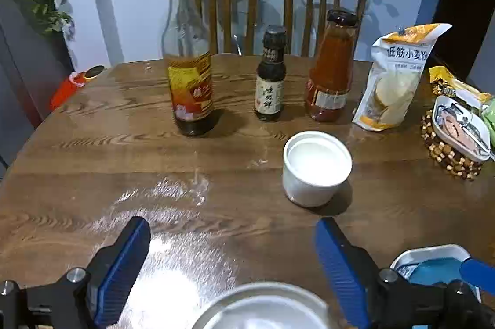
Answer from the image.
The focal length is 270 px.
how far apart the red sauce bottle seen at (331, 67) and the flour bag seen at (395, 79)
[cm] about 11 cm
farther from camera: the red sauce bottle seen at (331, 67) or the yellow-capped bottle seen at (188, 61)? the red sauce bottle
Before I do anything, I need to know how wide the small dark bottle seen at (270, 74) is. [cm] about 4 cm
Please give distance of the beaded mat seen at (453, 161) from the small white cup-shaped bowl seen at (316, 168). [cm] about 29 cm
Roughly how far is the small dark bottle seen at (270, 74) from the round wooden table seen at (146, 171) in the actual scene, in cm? about 23 cm
